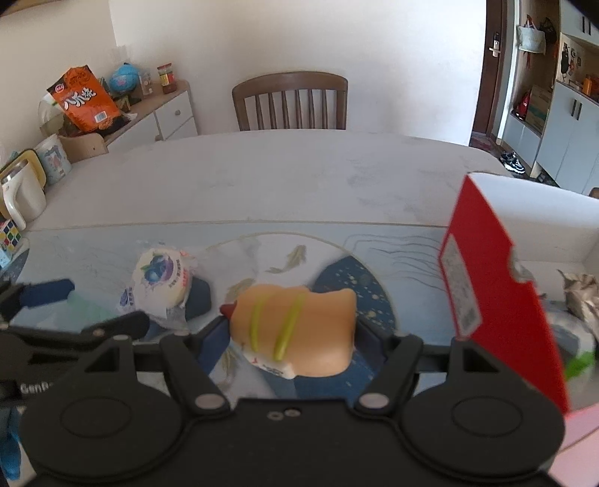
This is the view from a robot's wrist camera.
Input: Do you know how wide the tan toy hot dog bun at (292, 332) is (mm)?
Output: I'd estimate 56 millimetres.
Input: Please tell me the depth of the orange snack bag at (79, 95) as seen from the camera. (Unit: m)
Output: The depth is 0.508 metres.
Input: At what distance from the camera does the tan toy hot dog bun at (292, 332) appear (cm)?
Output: Approximately 11.5 centimetres.
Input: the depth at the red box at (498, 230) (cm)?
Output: That's 16.0 centimetres.
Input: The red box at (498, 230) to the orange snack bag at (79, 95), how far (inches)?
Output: My estimate is 36.7 inches.
